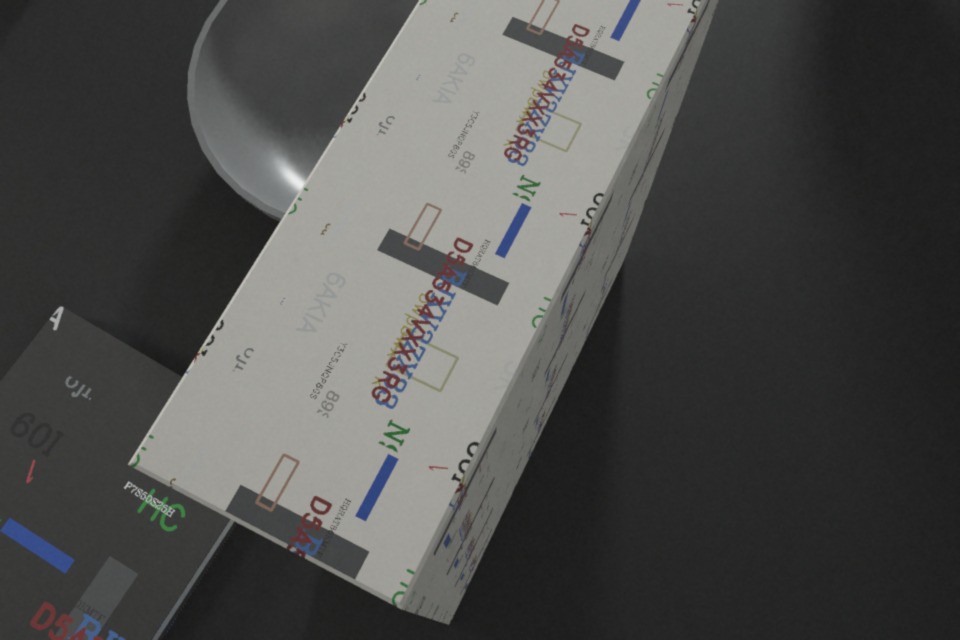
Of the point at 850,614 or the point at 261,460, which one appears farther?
the point at 850,614

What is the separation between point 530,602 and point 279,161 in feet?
0.735

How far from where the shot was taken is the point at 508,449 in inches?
9.16

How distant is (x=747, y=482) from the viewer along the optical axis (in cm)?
36.9

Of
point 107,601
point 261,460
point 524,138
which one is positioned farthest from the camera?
point 107,601

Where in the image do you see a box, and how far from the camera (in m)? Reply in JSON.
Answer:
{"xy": [432, 289], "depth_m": 0.175}

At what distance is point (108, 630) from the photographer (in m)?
0.339

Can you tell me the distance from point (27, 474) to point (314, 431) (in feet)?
0.818

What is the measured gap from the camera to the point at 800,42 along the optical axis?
441mm

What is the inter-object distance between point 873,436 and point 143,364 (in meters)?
0.308

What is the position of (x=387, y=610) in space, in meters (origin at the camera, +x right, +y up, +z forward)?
(-0.037, -0.115, 0.353)

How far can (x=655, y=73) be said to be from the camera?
191 millimetres

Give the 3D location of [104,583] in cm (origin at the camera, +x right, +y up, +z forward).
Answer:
(-14.5, -10.2, 34.5)

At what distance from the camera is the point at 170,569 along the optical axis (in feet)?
1.137

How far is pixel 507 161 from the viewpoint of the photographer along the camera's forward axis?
184 mm

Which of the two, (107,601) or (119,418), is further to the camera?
(119,418)

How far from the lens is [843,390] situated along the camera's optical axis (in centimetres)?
38.2

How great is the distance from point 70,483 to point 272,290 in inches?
9.13
